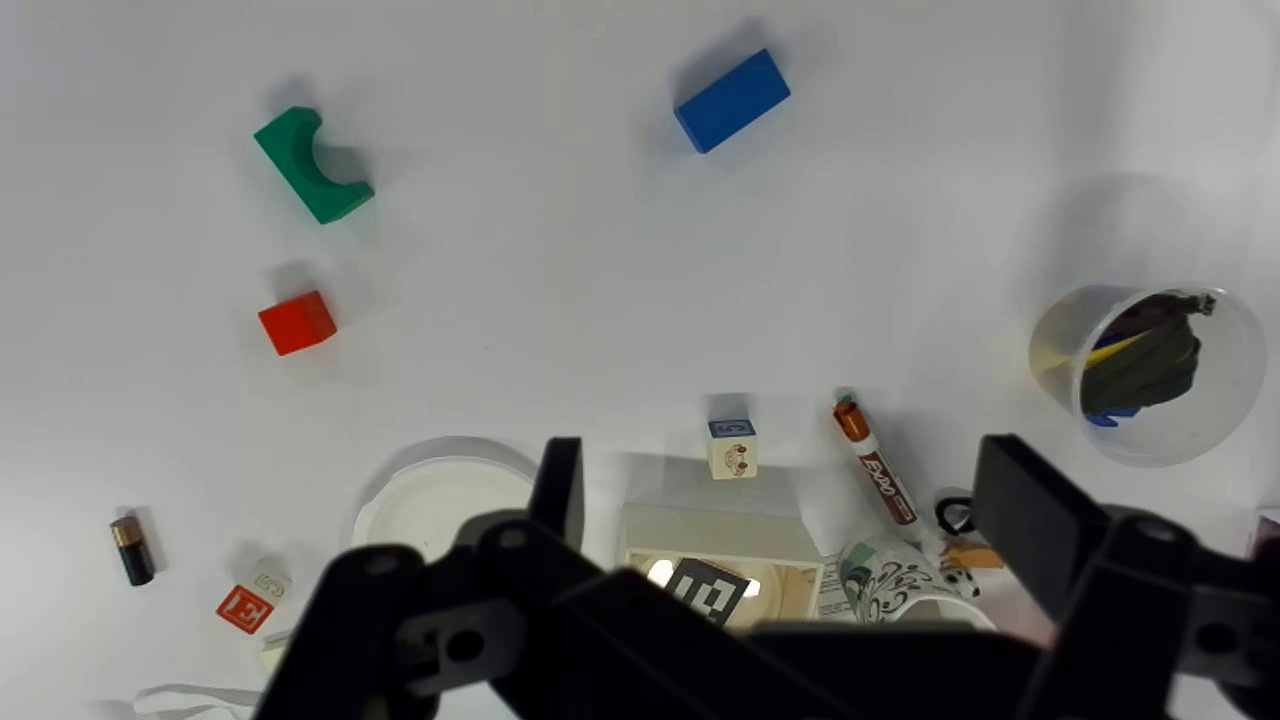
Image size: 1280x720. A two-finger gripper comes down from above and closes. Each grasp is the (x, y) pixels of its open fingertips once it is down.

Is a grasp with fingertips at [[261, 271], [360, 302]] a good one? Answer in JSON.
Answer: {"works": false, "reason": "slips"}

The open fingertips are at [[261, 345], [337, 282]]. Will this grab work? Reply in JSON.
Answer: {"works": true}

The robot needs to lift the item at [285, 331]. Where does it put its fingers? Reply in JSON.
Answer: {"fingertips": [[253, 341], [355, 296]]}

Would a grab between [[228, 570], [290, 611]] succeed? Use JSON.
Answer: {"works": true}

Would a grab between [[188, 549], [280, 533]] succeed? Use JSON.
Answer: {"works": false, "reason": "misses"}

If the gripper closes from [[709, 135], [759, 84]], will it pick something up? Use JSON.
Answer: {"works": false, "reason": "too_narrow"}

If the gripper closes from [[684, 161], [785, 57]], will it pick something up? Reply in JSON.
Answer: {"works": true}

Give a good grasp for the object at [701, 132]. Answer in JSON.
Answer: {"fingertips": [[705, 66], [751, 141]]}

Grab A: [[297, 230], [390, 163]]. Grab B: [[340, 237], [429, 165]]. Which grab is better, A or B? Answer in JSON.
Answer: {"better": "A", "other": "slips"}

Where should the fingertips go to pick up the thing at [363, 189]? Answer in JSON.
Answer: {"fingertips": [[281, 194], [346, 151]]}

